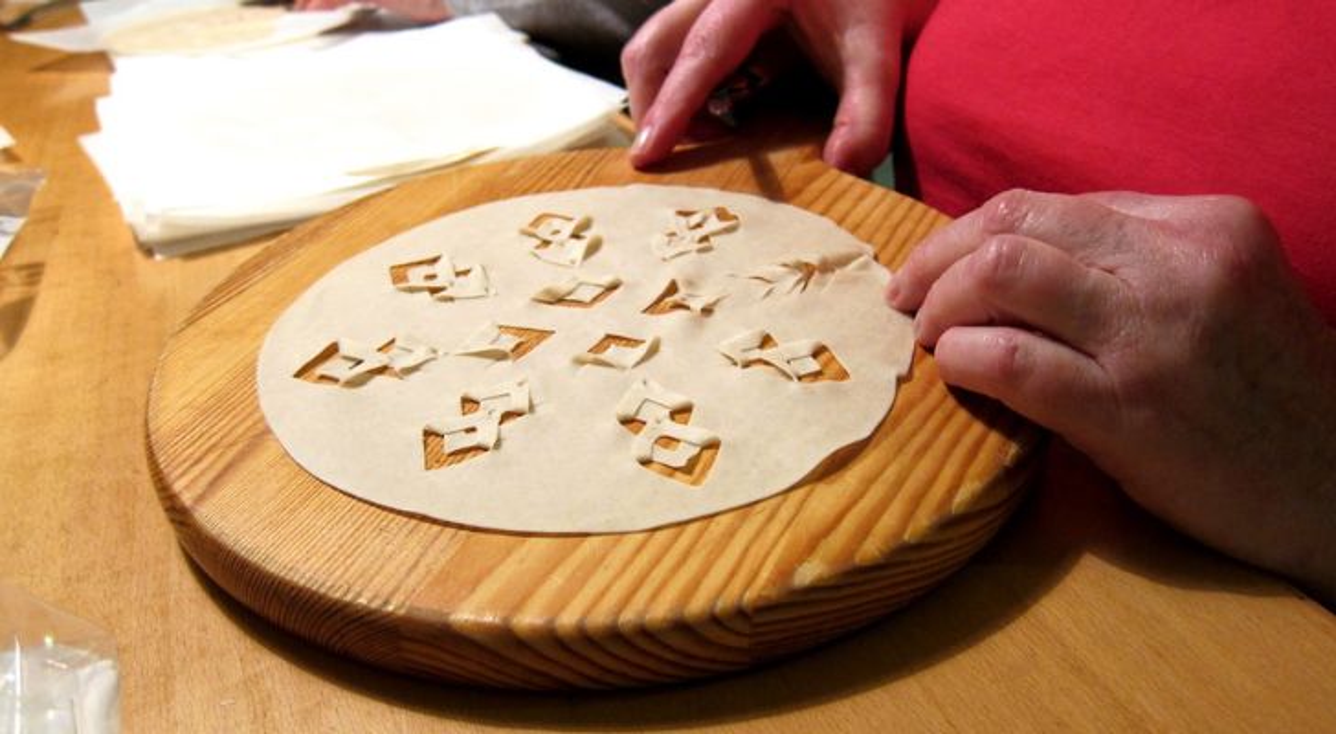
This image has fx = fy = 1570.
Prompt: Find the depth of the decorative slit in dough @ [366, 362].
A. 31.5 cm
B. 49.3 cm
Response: B

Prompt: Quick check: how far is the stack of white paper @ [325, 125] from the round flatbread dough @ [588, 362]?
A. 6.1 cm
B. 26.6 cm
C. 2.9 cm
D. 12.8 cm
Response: B

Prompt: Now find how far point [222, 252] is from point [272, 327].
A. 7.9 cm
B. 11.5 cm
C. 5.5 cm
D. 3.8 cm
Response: B

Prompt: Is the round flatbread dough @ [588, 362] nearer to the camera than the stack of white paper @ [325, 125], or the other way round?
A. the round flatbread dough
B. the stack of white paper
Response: A

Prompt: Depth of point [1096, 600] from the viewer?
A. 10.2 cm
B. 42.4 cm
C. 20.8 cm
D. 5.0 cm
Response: B

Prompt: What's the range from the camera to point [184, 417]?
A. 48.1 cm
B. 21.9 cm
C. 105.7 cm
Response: A

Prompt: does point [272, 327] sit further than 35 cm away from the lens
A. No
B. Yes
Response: B

